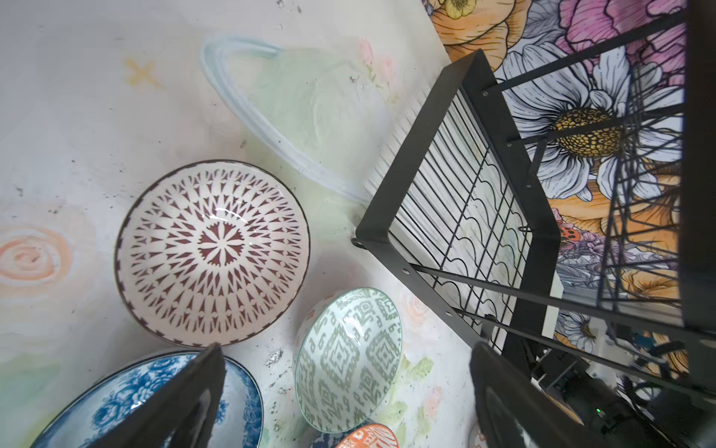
Q: how far in front of the tool tip is the blue floral bowl near <103, 406>, along the approach
A rough figure will do.
A: That'd be 3 cm.
Q: I'm the arm. In my wrist camera, how far is the blue floral bowl near <103, 406> above or below where I'm pointing? A rough figure will do.
A: The blue floral bowl near <103, 406> is 9 cm down.
Q: Align with the blue floral bowl near <103, 406>: left or right?
A: Left, that's it.
Q: Which way to the dish rack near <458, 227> from the tool tip, left or right?
A: Right, as far as I can tell.
Q: how far forward along the approach axis is the dish rack relative to the finger tips
A rough figure will do.
A: That'd be 27 cm.
